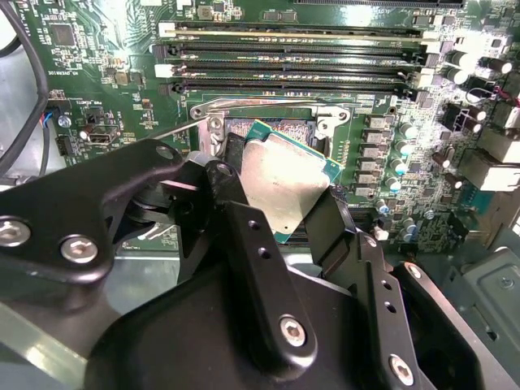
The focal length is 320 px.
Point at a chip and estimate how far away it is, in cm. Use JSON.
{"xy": [62, 32], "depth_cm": 18.2}
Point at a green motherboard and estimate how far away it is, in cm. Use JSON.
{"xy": [419, 73], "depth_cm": 18.3}
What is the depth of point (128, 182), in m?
0.088
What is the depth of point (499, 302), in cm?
19.5
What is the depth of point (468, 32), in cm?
18.3
